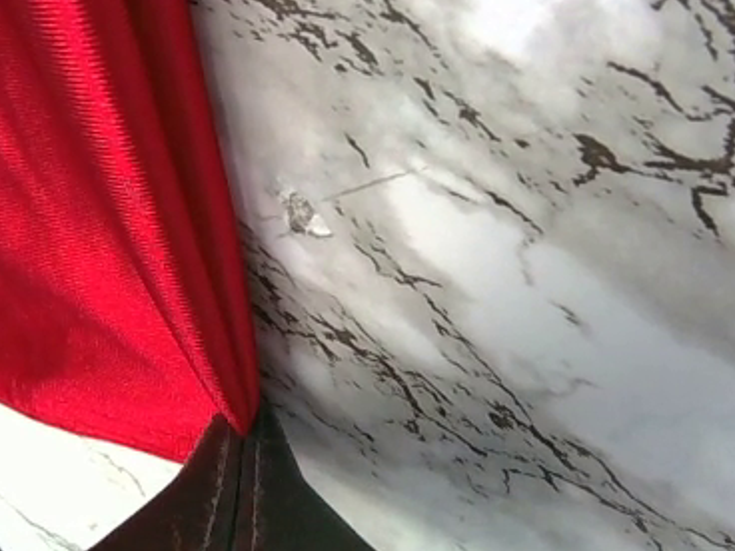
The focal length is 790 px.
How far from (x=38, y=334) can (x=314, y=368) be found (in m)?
0.075

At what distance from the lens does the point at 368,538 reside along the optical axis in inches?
5.98

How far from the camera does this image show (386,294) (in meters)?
0.112

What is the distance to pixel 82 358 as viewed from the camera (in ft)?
0.537

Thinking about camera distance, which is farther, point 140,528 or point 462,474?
point 462,474

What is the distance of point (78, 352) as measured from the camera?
16.3 centimetres

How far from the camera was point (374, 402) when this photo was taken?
0.419 ft

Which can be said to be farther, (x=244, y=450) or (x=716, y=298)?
(x=244, y=450)

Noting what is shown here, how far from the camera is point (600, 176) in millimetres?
87

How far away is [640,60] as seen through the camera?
3.10 inches

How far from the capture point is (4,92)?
12.3cm

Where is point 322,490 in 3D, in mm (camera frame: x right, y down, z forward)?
(-9, 42, 151)

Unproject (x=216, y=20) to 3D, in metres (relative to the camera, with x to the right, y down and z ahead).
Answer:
(-0.019, -0.032, 0.101)

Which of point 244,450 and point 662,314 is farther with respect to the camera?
point 244,450

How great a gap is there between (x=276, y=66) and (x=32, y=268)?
79 millimetres

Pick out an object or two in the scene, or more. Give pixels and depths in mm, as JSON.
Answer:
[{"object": "marble table", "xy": [596, 244], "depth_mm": 92}]

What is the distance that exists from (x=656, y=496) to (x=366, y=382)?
0.146 ft

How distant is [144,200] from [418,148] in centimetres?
3.8
